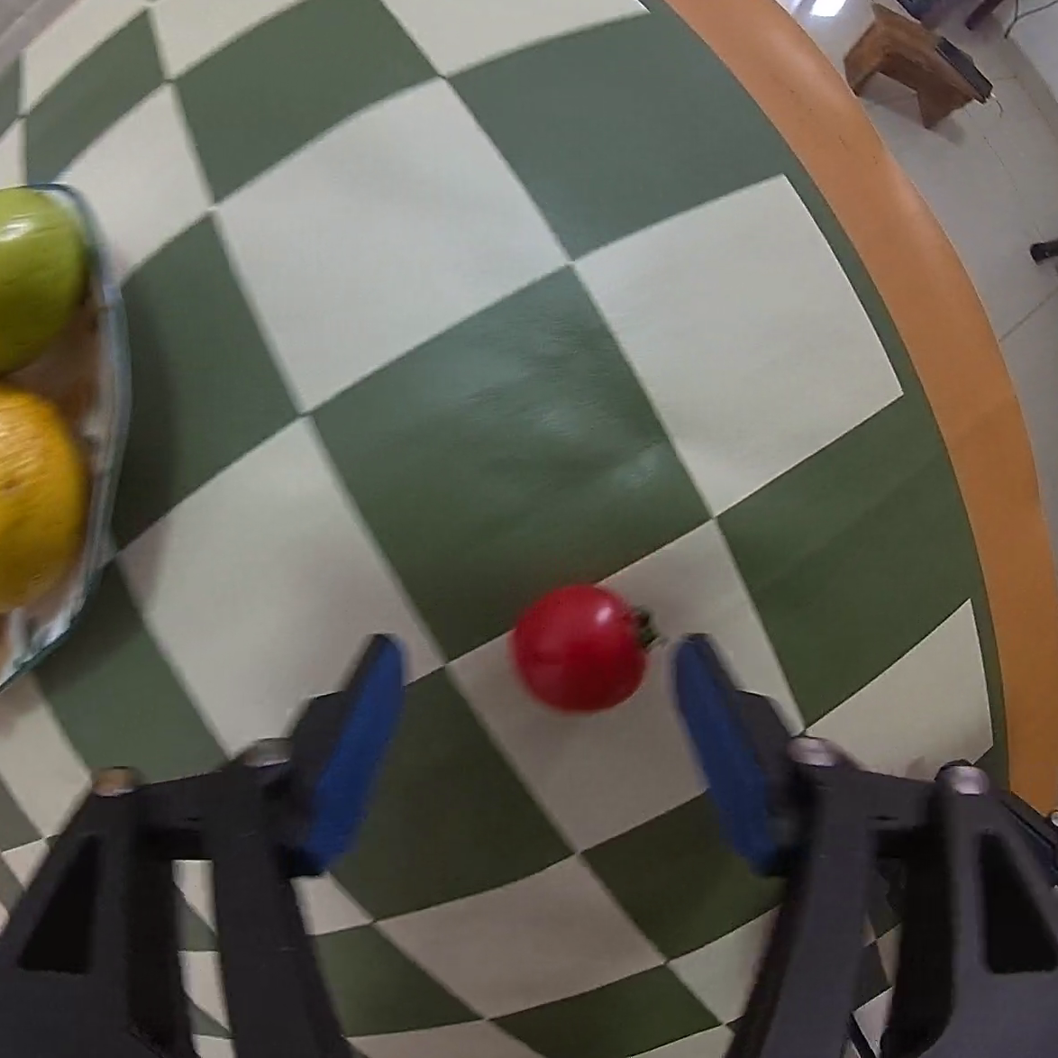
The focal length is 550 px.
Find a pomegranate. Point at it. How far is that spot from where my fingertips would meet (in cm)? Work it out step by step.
Where the fingertips would meet: pixel (534, 641), depth ≈ 13.1 cm
Pomegranate: pixel (579, 649), depth ≈ 11.7 cm
Forward = object depth - fingertip depth = 11.7 - 13.1 = -1.4 cm
Right of the fingertips ≈ 1.0 cm
Down from the fingertips ≈ -0.2 cm
Total distance = √(forward² + right² + down²) = √((-1.4)² + 1.0² + (-0.2)²) = 1.7 cm
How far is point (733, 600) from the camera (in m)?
0.140
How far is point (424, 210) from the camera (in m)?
0.131
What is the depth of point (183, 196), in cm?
12.8
